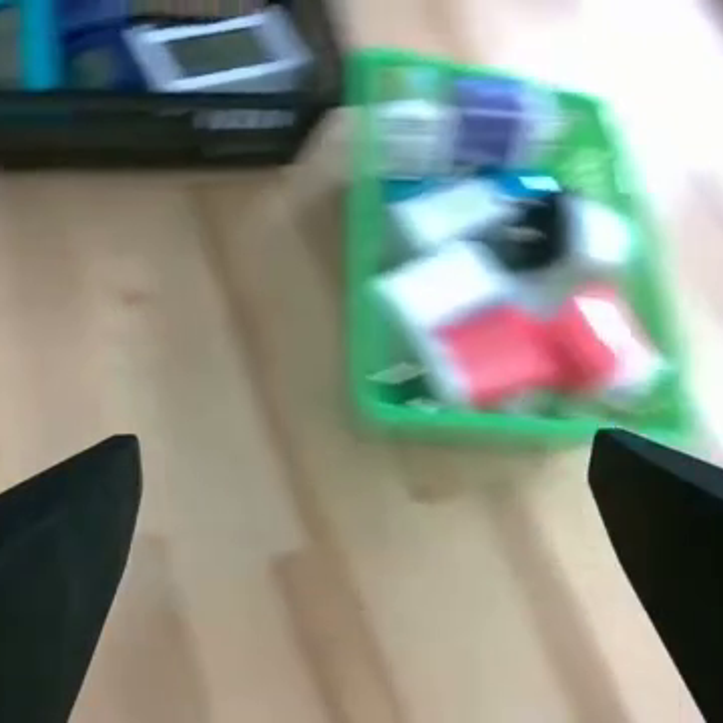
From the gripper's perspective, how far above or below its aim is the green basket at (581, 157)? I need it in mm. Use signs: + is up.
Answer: +38
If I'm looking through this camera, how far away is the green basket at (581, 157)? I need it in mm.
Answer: 276
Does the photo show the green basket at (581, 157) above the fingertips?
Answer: yes
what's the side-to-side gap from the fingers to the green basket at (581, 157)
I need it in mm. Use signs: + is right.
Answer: +98
